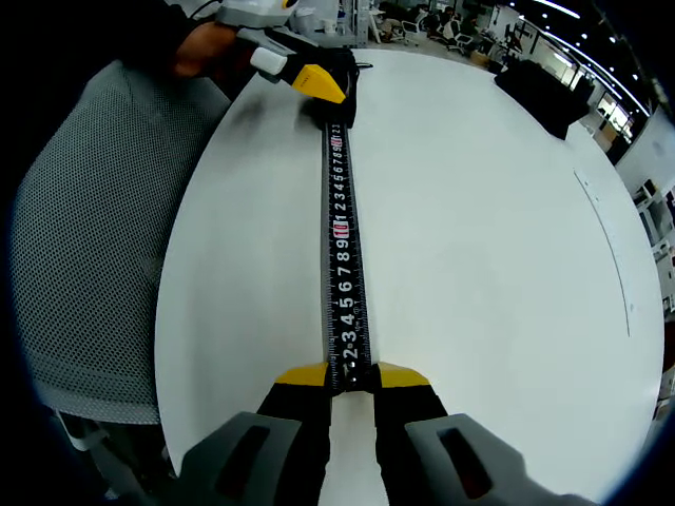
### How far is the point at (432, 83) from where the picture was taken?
28.1 cm.

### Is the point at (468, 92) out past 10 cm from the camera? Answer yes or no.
Yes.

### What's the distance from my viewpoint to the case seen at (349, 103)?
18.4 cm.

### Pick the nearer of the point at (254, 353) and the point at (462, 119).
The point at (254, 353).

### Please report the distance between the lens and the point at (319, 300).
14.0 cm.

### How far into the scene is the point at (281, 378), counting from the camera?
8.3 cm.

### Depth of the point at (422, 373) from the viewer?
12.1 cm.

